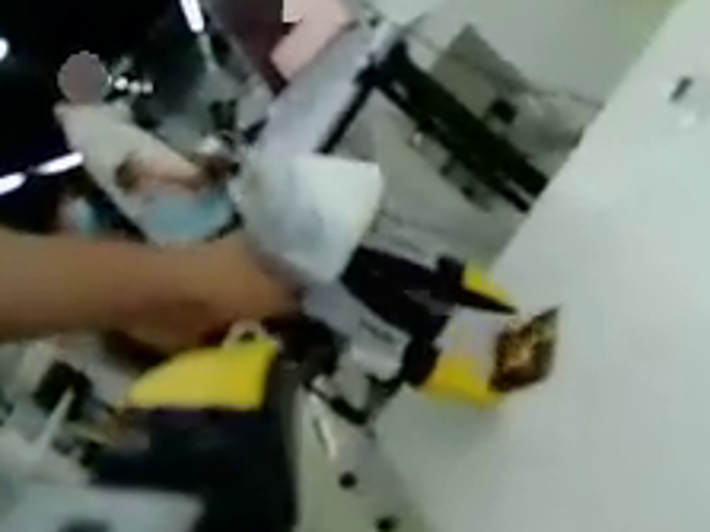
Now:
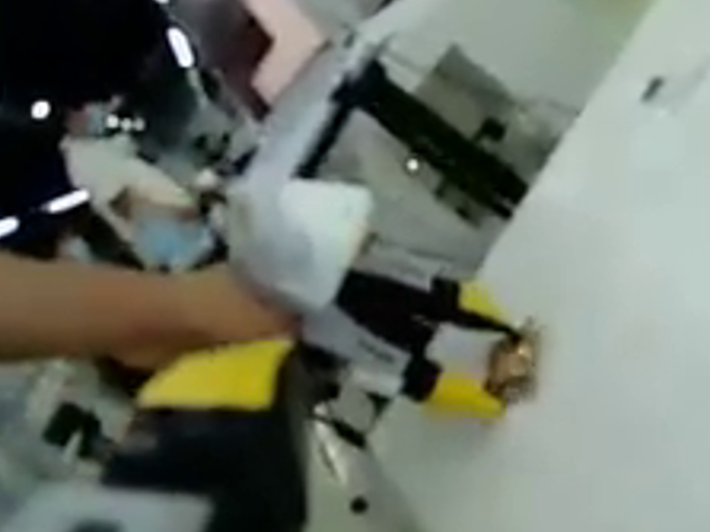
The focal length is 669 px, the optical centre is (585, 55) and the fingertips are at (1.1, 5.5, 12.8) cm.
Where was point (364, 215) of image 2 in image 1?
[375, 194]
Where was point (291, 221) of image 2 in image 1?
[303, 196]
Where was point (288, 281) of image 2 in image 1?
[295, 253]
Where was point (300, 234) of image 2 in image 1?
[312, 209]
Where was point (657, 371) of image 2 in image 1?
[674, 372]
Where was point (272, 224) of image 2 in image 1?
[284, 198]
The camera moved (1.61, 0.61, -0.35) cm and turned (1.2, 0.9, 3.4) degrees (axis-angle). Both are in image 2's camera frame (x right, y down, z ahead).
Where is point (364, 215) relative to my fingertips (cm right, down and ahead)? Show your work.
Match in image 1: (375, 194)
Lens distortion: too large to triangulate
Depth by eye ≈ 34.5 cm
Right of the camera ≈ -12.1 cm
Down from the camera ≈ 8.8 cm
Offset = (right, down, depth) - fingertips = (-12.1, 8.8, 34.5) - (1.1, 5.5, 12.8) = (-13.2, 3.3, 21.7) cm
Would closing now pinch that exact spot? no
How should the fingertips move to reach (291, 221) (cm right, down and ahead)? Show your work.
Match in image 1: (303, 196)
Lens distortion: too large to triangulate
Depth by eye ≈ 31.4 cm
Right of the camera ≈ -15.2 cm
Down from the camera ≈ 8.6 cm
Offset = (right, down, depth) - fingertips = (-15.2, 8.6, 31.4) - (1.1, 5.5, 12.8) = (-16.3, 3.1, 18.6) cm
Would closing now pinch that exact spot? no
